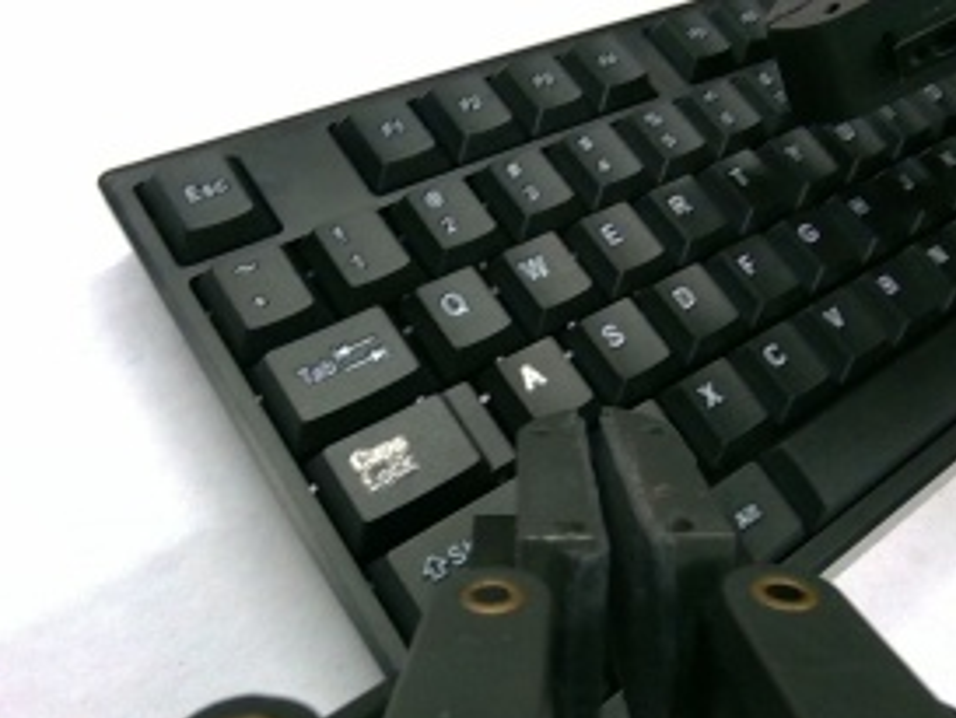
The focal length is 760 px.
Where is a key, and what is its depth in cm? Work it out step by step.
Position in the image: (400, 471)
Opposite edges: (329, 514), (465, 435)
Apparent span = sqrt((465 - 329)**2 + (514 - 435)**2) = 157 px
True span ~ 2.5 cm
Distance = focal length * true span / apparent span = 760 * 2.5 / 157 = 12.1 cm
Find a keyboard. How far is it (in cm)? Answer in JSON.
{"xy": [562, 229], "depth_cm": 15.2}
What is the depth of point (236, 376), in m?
0.123
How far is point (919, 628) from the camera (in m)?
0.151
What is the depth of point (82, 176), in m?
0.152
